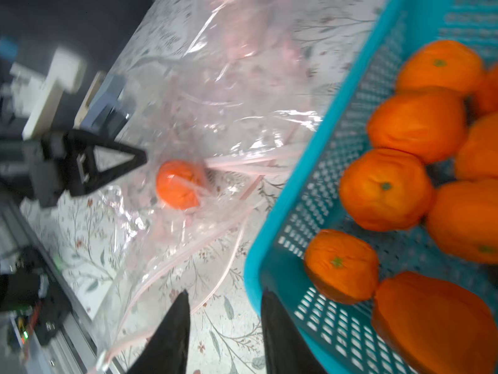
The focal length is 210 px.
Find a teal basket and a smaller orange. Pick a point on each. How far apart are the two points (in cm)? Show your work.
Teal basket: pixel (336, 327), depth: about 17.1 cm
Smaller orange: pixel (341, 258), depth: about 19.0 cm
Gap across the image: about 4.8 cm
Depth gap = 19.0 - 17.1 = 1.9 cm
Straight-line distance = sqrt(gap across the image^2 + depth gap^2) = sqrt(4.8^2 + 1.9^2) = 5.2 cm
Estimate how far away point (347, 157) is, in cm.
23.0
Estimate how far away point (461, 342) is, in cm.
13.3
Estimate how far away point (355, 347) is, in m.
0.157
